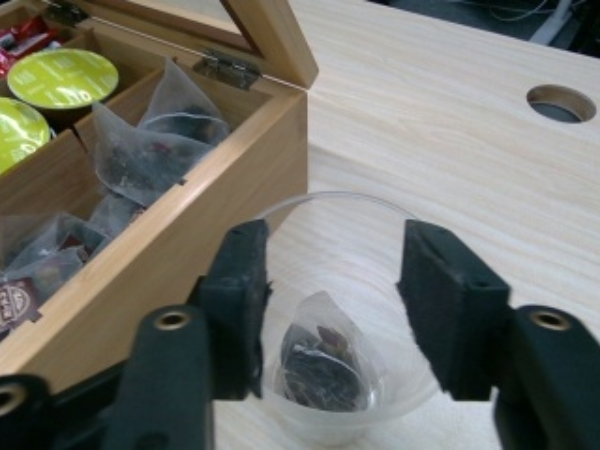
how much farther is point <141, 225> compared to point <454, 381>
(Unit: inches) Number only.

2.9

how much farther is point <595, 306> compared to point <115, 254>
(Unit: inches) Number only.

2.5

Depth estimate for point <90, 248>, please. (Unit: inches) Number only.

7.5

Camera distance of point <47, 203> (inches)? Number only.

7.5

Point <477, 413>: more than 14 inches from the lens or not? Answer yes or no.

no

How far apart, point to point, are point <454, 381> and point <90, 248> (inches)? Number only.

6.7

